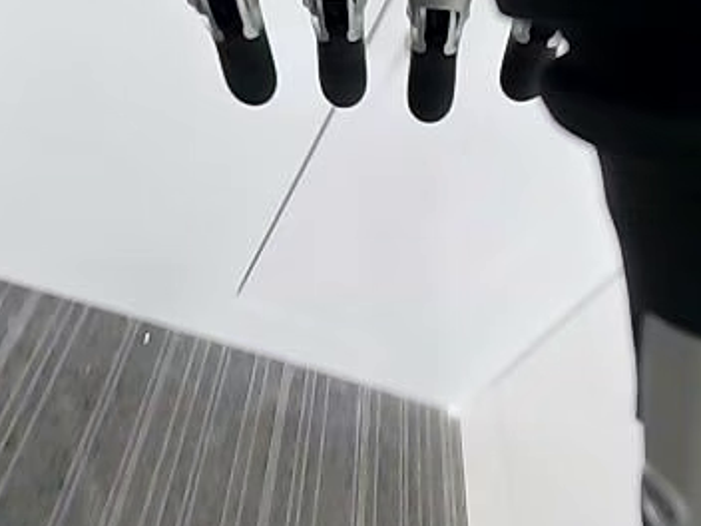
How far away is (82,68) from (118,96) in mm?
35

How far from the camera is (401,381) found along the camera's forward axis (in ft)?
2.86

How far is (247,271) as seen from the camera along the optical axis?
73.6 cm

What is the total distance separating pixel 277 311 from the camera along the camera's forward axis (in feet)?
2.58

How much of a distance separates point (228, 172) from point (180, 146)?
0.05m

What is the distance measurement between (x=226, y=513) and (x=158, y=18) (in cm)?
50.1

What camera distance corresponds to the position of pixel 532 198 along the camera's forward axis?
2.041 feet

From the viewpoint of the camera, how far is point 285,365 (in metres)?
0.84

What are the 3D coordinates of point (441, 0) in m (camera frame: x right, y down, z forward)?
(0.021, -0.064, 0.144)

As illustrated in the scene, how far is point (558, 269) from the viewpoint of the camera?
695 mm

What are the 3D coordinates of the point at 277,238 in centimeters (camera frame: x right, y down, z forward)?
(-8.3, -2.8, 69.5)

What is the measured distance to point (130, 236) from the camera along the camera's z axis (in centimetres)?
71.1

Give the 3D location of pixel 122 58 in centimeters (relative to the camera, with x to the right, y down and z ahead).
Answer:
(-19.9, -18.0, 55.4)

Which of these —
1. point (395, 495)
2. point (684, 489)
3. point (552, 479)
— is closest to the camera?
point (684, 489)

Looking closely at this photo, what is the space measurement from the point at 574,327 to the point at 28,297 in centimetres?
64.1

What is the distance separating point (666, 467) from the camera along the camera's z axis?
6.8 centimetres

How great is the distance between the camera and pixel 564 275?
0.70 meters

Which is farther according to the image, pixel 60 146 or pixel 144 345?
pixel 144 345

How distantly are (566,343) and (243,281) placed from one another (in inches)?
15.61

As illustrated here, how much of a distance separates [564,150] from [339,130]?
0.727ft

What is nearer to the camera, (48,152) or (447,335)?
(48,152)

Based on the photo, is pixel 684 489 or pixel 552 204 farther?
pixel 552 204

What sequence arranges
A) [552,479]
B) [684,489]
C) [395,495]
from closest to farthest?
1. [684,489]
2. [552,479]
3. [395,495]
